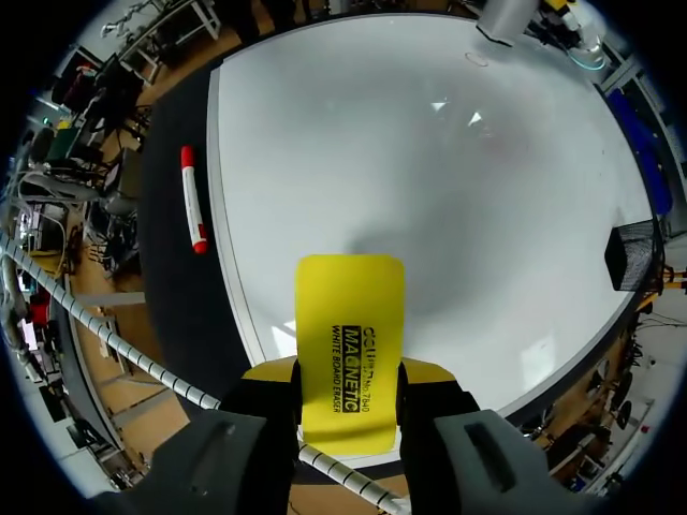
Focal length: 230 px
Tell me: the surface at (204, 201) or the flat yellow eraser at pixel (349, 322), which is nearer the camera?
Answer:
the flat yellow eraser at pixel (349, 322)
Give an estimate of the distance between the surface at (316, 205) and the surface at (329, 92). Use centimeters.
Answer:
~13.3 cm
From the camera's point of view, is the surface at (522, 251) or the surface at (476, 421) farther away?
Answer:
the surface at (522, 251)
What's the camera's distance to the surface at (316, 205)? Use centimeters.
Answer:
~18.4 cm
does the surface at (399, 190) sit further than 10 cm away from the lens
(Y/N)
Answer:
Y
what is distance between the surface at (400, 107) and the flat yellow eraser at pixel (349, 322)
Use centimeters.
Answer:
~20.8 cm
